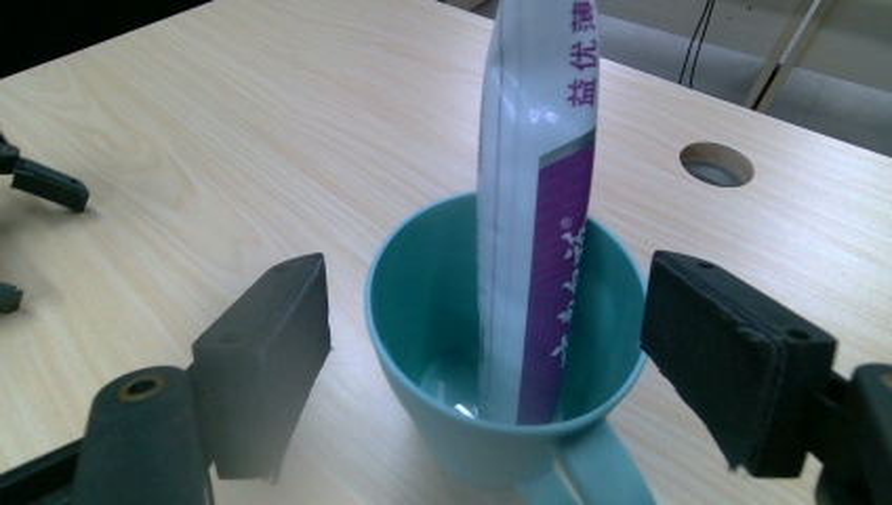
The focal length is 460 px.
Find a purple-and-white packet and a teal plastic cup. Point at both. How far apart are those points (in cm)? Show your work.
Purple-and-white packet: pixel (539, 78), depth: about 11.7 cm
Teal plastic cup: pixel (562, 459), depth: about 11.9 cm
Difference in the image plane: about 9.9 cm
Depth difference = 11.9 - 11.7 = 0.2 cm
Straight-line distance = sqrt(difference in the image plane^2 + depth difference^2) = sqrt(9.9^2 + 0.2^2) = 9.9 cm
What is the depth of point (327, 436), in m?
0.212
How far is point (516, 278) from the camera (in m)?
0.140
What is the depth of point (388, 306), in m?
0.163
